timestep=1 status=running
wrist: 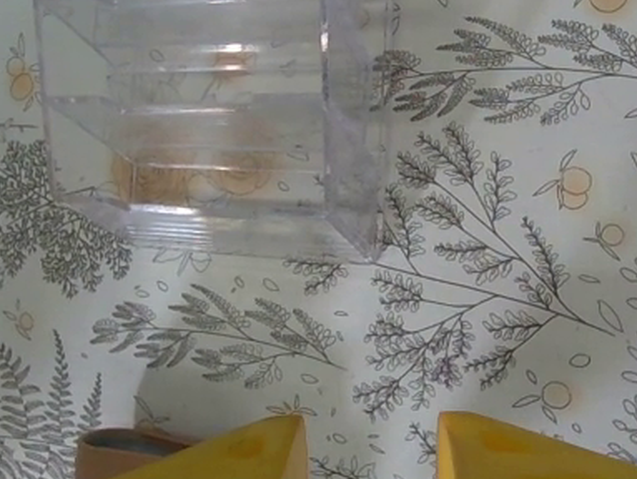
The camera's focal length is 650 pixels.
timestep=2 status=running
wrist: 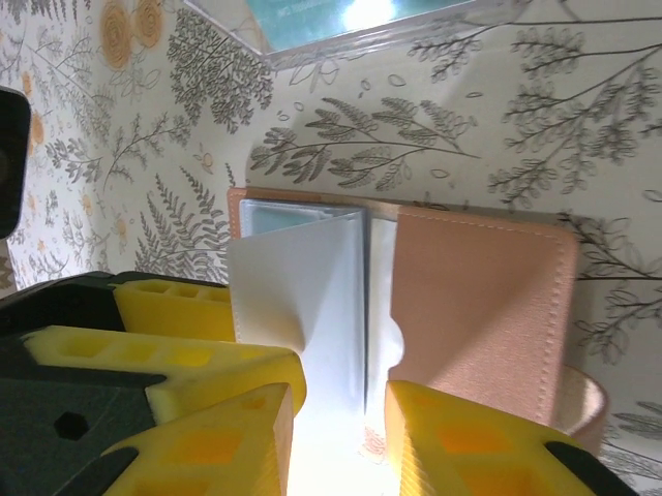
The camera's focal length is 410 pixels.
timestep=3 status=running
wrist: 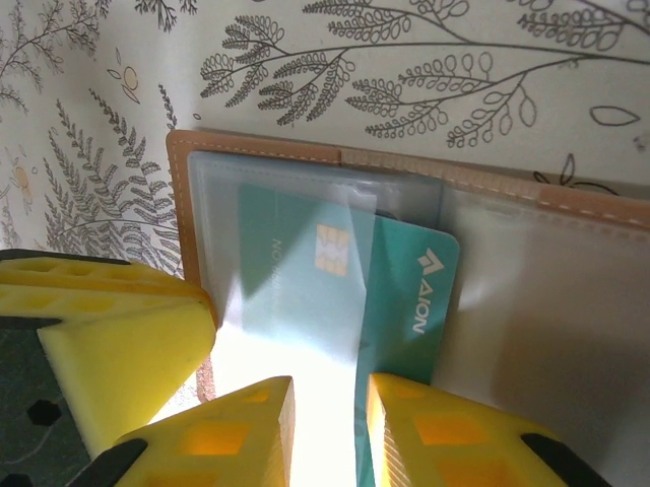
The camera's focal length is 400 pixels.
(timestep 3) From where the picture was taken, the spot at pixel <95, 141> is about 0.154 m away.
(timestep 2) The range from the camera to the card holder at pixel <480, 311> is 0.122 m.
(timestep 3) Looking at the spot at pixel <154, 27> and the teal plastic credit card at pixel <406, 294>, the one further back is the spot at pixel <154, 27>.
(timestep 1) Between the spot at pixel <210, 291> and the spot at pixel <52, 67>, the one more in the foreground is the spot at pixel <52, 67>.
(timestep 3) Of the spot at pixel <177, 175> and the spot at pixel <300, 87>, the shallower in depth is the spot at pixel <300, 87>.
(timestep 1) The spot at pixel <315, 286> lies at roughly 0.240 m from the camera.
